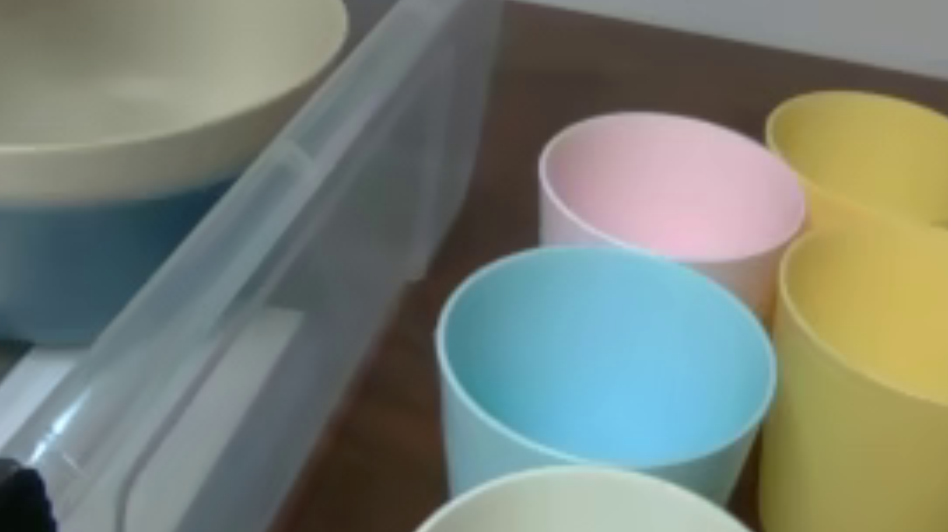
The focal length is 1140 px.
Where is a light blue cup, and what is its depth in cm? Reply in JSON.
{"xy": [606, 351], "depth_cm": 29.5}
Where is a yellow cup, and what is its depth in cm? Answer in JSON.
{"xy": [925, 330], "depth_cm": 32.2}
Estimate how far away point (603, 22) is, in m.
0.62
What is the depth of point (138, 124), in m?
0.41
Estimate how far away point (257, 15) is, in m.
0.41
